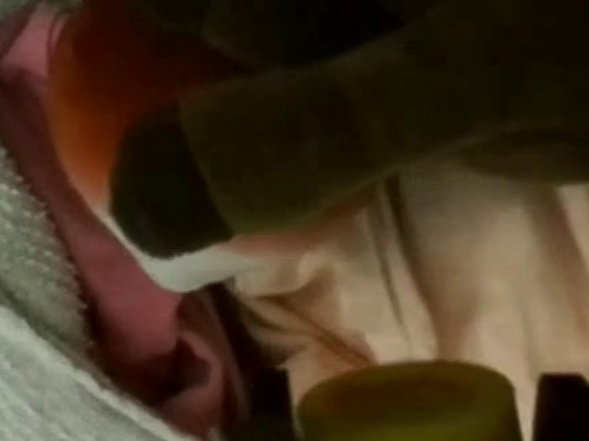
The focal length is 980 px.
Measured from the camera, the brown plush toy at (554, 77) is 17.6 cm away.
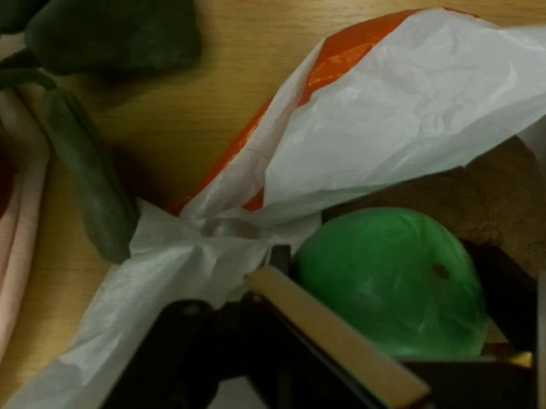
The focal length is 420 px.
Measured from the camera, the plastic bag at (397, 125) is 15.9 cm away.
